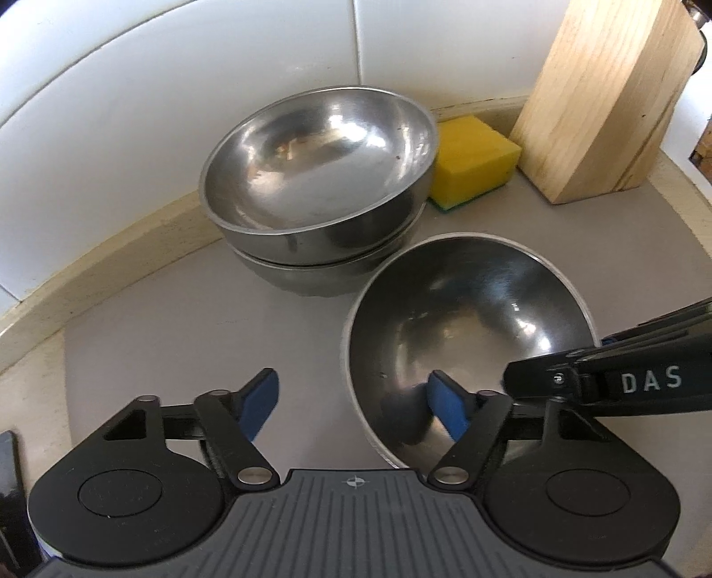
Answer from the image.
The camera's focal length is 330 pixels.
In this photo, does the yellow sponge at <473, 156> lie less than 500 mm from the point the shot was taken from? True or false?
True
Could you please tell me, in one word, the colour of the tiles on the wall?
White
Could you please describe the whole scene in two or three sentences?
A black gripper with blue fingertip pads reaches over a grey surface beside a white tiled wall. Shiny metal bowls sit on the surface, with two of them stacked and another tilted near the gripper. A yellow sponge and a wooden block stand towards the back.
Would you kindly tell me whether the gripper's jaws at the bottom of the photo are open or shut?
They are open.
